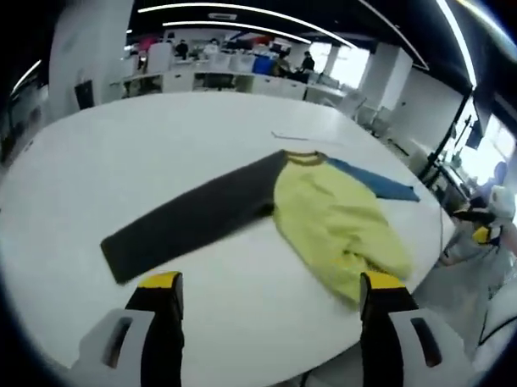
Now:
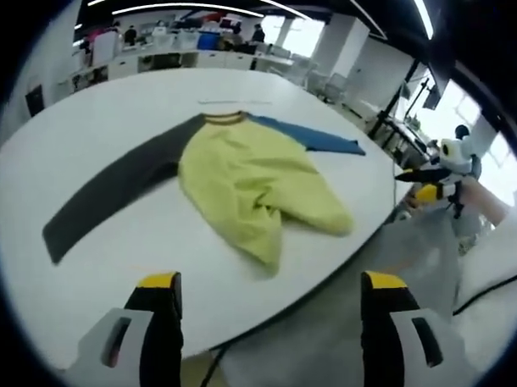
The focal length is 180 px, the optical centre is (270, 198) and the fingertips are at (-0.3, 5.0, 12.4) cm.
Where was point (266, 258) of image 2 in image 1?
[355, 299]
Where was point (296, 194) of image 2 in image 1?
[375, 243]
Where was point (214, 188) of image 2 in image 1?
[310, 234]
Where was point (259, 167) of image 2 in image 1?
[343, 214]
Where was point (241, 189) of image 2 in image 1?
[332, 236]
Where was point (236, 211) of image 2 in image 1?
[331, 257]
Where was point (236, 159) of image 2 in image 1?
[323, 205]
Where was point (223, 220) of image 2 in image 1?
[321, 265]
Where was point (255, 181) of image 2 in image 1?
[342, 229]
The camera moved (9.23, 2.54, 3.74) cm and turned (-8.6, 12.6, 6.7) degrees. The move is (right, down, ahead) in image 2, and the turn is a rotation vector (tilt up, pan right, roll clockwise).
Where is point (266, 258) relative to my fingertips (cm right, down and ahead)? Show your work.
Match in image 1: (355, 299)
Lens distortion: too large to triangulate
Estimated depth ~ 21.5 cm
Right of the camera ~ -0.5 cm
Down from the camera ~ 7.4 cm
From the fingertips = (right, down, depth) - fingertips = (-0.5, 7.4, 21.5) - (-0.3, 5.0, 12.4) = (-0.2, 2.4, 9.1) cm
Between the fingers? no
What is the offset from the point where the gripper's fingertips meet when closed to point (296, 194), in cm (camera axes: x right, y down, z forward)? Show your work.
Match in image 1: (375, 243)
Lens distortion: too large to triangulate
Estimated depth ~ 29.8 cm
Right of the camera = (x - centre x) * depth / focal length = (296 - 270) * 29.8 / 180 = 4.3 cm
Down from the camera = (y - centre y) * depth / focal length = (194 - 198) * 29.8 / 180 = -0.7 cm
From the fingertips = (right, down, depth) - fingertips = (4.3, -0.7, 29.8) - (-0.3, 5.0, 12.4) = (4.6, -5.7, 17.4) cm
Between the fingers? no
